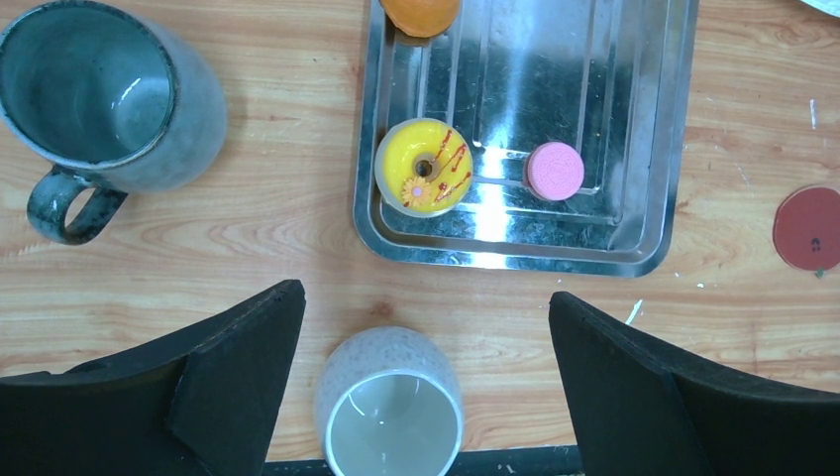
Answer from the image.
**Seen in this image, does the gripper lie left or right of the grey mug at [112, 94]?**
right

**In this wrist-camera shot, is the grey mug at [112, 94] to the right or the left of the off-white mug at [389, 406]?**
left

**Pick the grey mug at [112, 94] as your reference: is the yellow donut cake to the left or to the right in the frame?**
right

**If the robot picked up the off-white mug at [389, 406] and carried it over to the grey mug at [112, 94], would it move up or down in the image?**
up

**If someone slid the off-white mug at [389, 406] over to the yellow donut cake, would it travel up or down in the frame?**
up

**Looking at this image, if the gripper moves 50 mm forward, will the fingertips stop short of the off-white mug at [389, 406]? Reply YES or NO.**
NO

